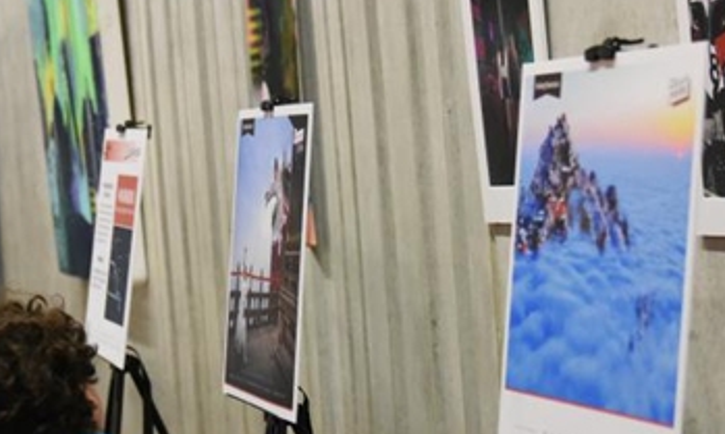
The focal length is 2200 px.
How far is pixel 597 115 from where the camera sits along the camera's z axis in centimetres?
287

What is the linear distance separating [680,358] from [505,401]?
451 millimetres

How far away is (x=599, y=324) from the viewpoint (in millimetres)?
2786

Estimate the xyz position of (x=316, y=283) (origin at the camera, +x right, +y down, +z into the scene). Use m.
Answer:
(-0.10, 0.15, 4.93)

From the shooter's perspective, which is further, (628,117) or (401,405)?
(401,405)

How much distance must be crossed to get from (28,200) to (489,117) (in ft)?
14.4

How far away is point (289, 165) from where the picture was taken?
13.7 ft

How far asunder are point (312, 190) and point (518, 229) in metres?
1.85

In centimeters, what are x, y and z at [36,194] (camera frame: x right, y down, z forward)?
(-118, -8, 792)

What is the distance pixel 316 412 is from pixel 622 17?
1.73m

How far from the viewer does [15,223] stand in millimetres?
8372

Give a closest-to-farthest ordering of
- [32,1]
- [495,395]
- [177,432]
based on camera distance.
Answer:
[495,395], [177,432], [32,1]

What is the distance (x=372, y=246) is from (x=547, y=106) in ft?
5.20

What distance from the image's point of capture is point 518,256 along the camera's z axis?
3017 millimetres

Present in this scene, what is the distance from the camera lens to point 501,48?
12.8ft

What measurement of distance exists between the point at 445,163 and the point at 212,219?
164cm

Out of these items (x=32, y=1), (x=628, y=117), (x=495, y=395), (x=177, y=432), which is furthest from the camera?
(x=32, y=1)

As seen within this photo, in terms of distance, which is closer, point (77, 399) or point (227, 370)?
point (77, 399)

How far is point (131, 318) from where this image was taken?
6.78 meters

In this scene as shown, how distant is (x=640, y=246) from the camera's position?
2.71 metres

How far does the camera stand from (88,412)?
10.8 feet

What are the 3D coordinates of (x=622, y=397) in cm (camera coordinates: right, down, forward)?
(32, 22, 272)

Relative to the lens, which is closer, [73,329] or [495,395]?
[73,329]
